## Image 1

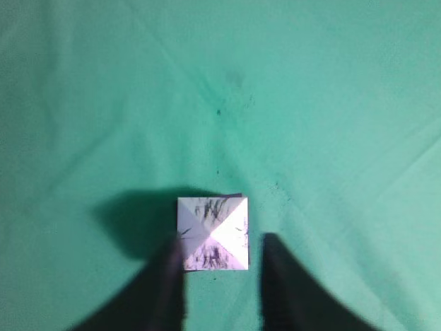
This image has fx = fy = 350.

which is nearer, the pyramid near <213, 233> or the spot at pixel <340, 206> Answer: Weighing the pyramid near <213, 233> against the spot at pixel <340, 206> for camera distance, the nearer is the pyramid near <213, 233>.
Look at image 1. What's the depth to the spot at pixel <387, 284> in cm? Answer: The spot at pixel <387, 284> lies at roughly 36.7 cm from the camera.
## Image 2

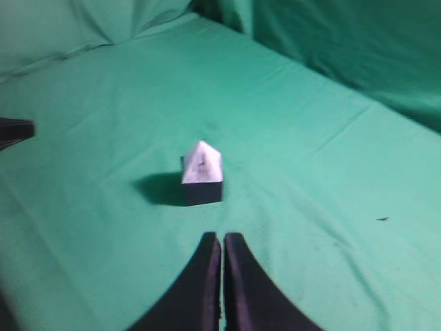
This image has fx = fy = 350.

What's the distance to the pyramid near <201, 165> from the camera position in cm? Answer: Along the camera's viewing axis, the pyramid near <201, 165> is 53.2 cm out.
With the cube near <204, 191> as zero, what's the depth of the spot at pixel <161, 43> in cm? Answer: The depth of the spot at pixel <161, 43> exceeds that of the cube near <204, 191> by 42.4 cm.
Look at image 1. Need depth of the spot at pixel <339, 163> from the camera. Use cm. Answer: The range from the camera to the spot at pixel <339, 163> is 38.8 cm.
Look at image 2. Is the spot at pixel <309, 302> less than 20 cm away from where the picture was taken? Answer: No.
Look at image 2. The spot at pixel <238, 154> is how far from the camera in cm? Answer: The z-distance from the camera to the spot at pixel <238, 154> is 66.3 cm.
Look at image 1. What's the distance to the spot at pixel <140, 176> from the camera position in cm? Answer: Relative to the camera, the spot at pixel <140, 176> sits at a depth of 38.6 cm.
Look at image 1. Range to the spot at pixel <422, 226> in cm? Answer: The estimated depth of the spot at pixel <422, 226> from the camera is 37.7 cm.
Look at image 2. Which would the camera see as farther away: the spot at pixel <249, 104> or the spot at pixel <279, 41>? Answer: Between the spot at pixel <279, 41> and the spot at pixel <249, 104>, the one that lies farther from the camera is the spot at pixel <279, 41>.
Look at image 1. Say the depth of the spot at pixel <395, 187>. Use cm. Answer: The picture puts the spot at pixel <395, 187> at a depth of 38.4 cm.
